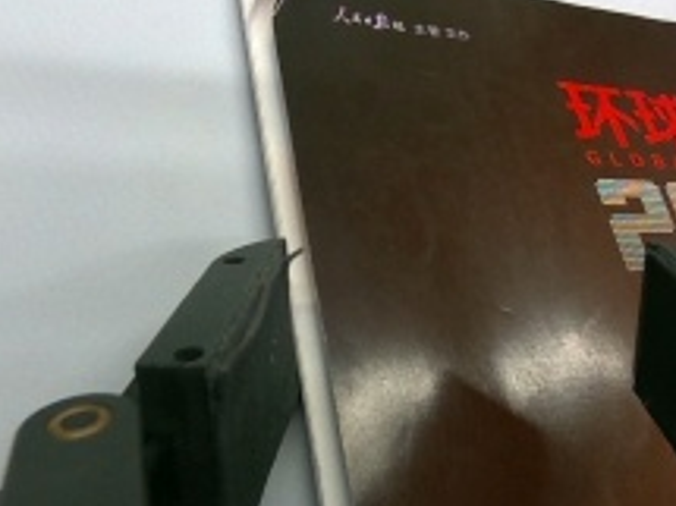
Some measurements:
Looking at this photo, what's the depth of the point at <482, 117>? Reply in plain English.
Answer:
The point at <482, 117> has a depth from the camera of 14.3 cm.
Looking at this photo, what's the depth of the point at <4, 309>? Reply in plain English.
Answer:
The point at <4, 309> has a depth from the camera of 10.3 cm.
Looking at this photo, what's the depth of the point at <356, 293>? Reply in plain English.
Answer:
The point at <356, 293> has a depth from the camera of 11.4 cm.
Looking at this photo, what's the depth of the point at <202, 451>? Reply in plain English.
Answer:
The point at <202, 451> has a depth from the camera of 6.7 cm.
Looking at this photo, what's the depth of the point at <139, 363>? Reply in plain English.
Answer:
The point at <139, 363> has a depth from the camera of 6.6 cm.
